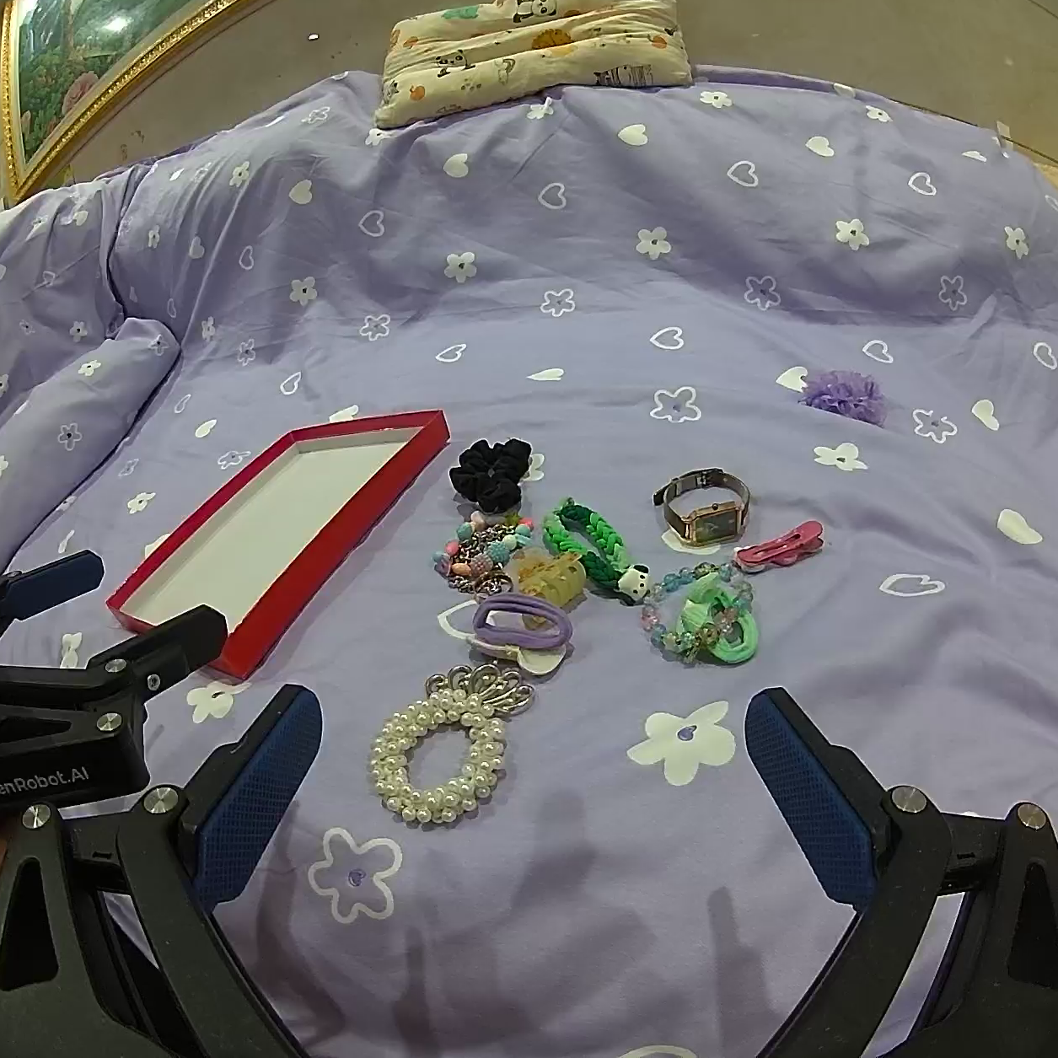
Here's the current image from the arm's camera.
Question: Drawing a vertical divider line midway between the black scrunchie and the wristwatch, which side of it is the wristwatch on, right or left?
Answer: Right

Question: Using only one horizontal arrow key, which one, left or right, walks a crosshair from the black scrunchie onto the wristwatch?
Answer: Right

